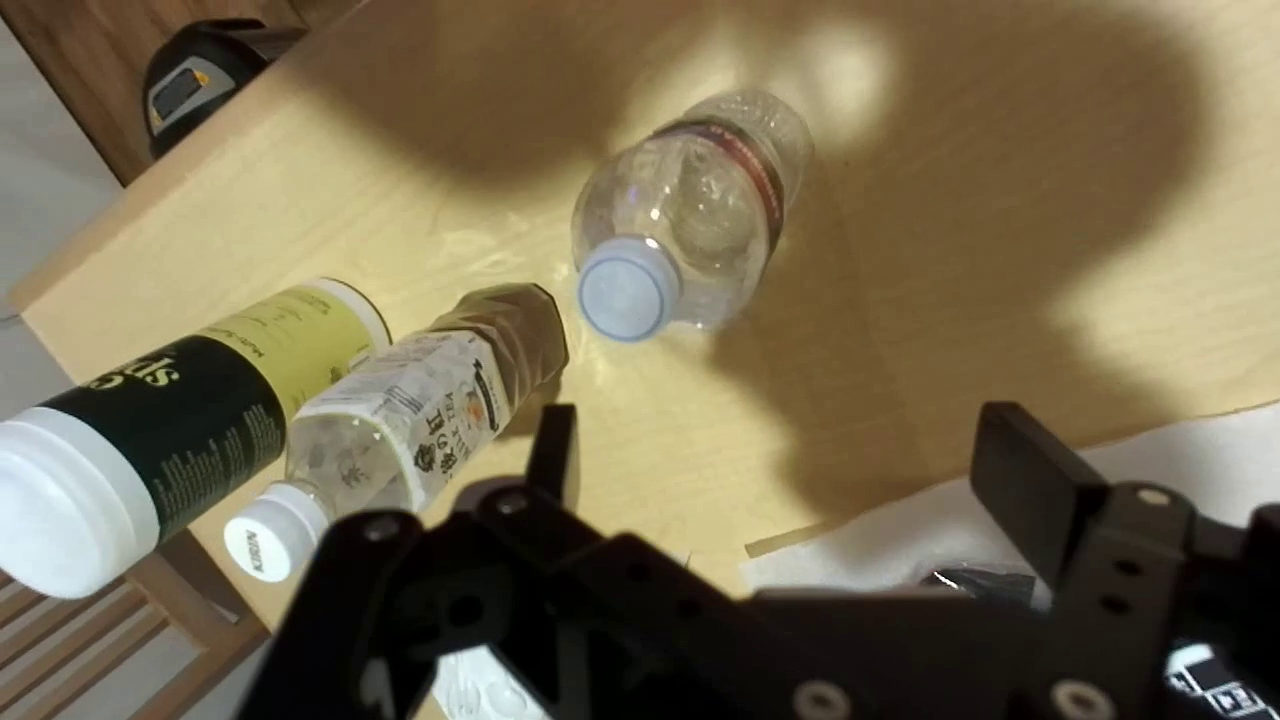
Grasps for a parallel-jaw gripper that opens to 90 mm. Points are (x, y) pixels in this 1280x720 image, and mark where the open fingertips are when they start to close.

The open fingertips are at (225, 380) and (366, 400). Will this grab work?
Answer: No

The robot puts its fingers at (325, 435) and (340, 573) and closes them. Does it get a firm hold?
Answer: Yes

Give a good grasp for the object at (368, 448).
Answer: [[246, 468], [381, 503]]

